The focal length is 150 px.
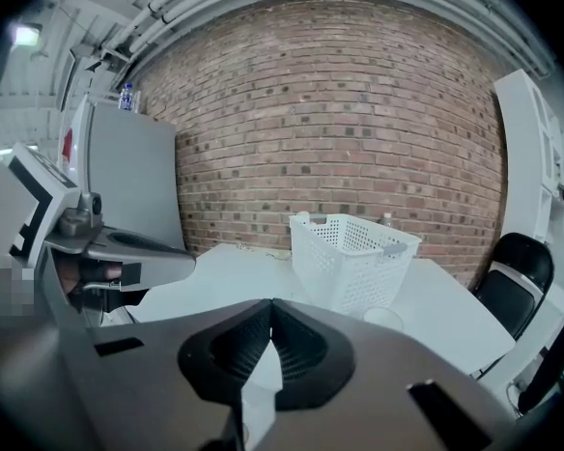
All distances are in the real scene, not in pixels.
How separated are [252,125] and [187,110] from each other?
1.680ft

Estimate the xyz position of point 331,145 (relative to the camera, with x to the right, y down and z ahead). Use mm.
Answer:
(223, -358, 591)

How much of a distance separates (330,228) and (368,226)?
0.160 metres

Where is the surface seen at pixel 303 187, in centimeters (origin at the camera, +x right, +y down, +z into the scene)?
(10.2, -17.6, 66.7)

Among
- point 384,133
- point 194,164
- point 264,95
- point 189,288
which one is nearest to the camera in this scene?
point 189,288

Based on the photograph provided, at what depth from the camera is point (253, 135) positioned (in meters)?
0.655

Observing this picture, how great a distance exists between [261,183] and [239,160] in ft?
0.561

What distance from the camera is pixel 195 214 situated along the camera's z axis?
2.799 feet

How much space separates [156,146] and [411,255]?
3.789 feet

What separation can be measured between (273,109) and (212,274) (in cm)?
79.6

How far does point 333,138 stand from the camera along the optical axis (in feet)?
1.907

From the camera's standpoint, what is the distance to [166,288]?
1.339ft

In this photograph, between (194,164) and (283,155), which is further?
(194,164)

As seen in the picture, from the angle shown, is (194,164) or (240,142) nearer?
(240,142)

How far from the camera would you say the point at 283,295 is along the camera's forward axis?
42.5cm

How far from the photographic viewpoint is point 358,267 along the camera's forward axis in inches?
9.64

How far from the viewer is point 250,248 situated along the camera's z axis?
2.544ft

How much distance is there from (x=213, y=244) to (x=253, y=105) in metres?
0.833

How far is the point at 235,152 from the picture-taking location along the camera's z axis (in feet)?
2.288

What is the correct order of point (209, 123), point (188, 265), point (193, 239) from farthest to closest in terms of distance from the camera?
point (193, 239) > point (209, 123) > point (188, 265)

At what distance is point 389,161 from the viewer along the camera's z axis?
0.545 m

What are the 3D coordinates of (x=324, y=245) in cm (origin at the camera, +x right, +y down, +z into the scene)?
(8.7, 4.1, 28.7)
